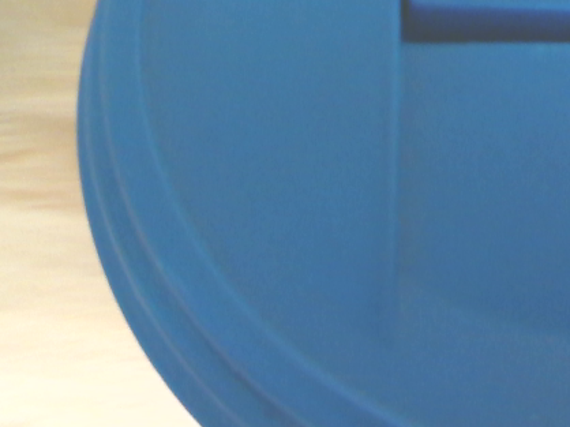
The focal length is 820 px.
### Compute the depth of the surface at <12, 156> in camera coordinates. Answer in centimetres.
38.9 cm

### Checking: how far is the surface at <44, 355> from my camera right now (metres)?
0.367 m

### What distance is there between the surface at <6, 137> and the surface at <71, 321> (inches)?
3.6 in

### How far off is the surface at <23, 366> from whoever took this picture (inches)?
14.4 in

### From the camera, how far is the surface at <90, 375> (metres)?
0.366 m

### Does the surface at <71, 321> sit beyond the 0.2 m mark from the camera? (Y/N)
Y

